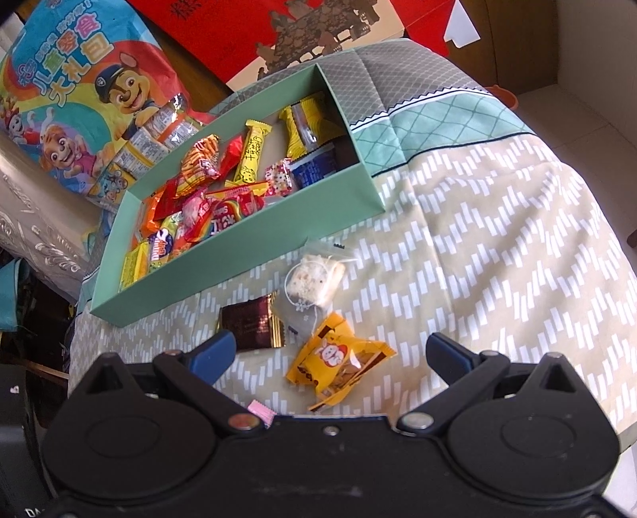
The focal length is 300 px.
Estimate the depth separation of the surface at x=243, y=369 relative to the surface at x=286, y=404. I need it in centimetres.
3.1 cm.
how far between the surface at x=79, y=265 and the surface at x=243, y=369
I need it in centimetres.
70.3 cm.
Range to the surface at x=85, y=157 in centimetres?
41.8 cm.
